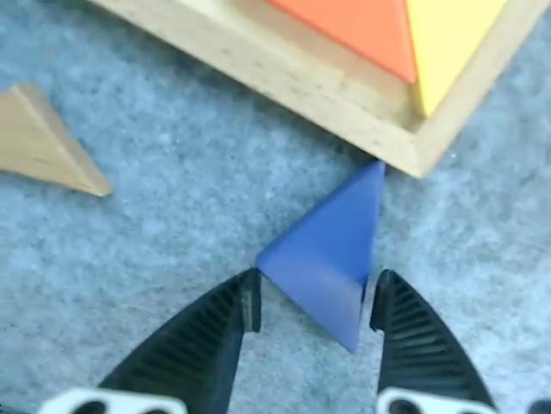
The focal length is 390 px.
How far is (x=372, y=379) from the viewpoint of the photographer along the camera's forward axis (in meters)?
0.141

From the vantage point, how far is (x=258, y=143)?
110 mm

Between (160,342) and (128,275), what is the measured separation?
4.5cm

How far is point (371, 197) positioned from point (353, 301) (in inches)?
1.35

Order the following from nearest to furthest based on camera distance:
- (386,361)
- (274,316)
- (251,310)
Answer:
(386,361) < (251,310) < (274,316)

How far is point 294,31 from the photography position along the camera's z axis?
9.1 centimetres

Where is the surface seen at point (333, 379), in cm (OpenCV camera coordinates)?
(1.8, 6.3, 14.2)

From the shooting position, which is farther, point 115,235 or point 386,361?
point 115,235

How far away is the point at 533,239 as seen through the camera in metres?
0.119

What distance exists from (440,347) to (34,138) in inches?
4.44

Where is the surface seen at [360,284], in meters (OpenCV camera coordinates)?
(0.023, 0.023, 0.117)

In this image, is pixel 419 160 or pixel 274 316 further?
pixel 274 316

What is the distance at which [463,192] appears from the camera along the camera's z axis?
4.47 inches

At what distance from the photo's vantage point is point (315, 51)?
9.3cm

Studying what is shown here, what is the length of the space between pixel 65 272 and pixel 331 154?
9.4 cm

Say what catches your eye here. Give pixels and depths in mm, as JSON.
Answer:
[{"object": "dark blue triangle", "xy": [331, 250], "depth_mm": 113}]

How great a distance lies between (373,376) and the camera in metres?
0.141

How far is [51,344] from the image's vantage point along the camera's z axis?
14.0 centimetres
